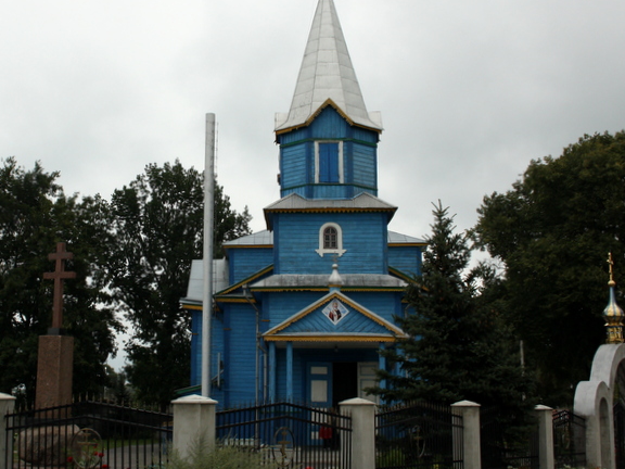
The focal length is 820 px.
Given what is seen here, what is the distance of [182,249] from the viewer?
4144 centimetres

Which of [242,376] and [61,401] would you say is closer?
[61,401]

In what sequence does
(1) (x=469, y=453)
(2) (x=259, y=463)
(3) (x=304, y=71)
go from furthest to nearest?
(3) (x=304, y=71)
(1) (x=469, y=453)
(2) (x=259, y=463)

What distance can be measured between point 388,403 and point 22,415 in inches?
280

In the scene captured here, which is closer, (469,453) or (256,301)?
(469,453)

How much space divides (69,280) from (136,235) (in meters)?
8.73

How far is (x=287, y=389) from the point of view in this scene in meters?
23.2

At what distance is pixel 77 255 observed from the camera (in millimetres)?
33405

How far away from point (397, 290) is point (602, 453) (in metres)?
7.66

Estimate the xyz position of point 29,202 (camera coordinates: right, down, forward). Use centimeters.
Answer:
(-1273, -144, 3637)

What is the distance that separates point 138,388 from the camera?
4099 centimetres

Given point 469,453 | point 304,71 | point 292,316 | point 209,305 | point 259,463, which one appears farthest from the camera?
point 304,71

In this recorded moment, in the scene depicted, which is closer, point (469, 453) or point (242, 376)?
point (469, 453)

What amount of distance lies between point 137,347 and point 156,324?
1787 millimetres

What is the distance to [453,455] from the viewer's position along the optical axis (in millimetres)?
14101

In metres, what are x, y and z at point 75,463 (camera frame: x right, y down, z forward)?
(-3.17, 3.05, 10.92)

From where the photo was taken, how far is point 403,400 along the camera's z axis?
15553mm

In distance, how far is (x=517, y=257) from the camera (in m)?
31.7

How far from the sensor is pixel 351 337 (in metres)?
22.3

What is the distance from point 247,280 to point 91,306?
35.3 feet

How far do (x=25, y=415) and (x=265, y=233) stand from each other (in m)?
17.8

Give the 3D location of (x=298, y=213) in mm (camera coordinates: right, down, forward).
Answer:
(-425, -660, 25429)

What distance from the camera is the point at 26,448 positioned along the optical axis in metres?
12.6
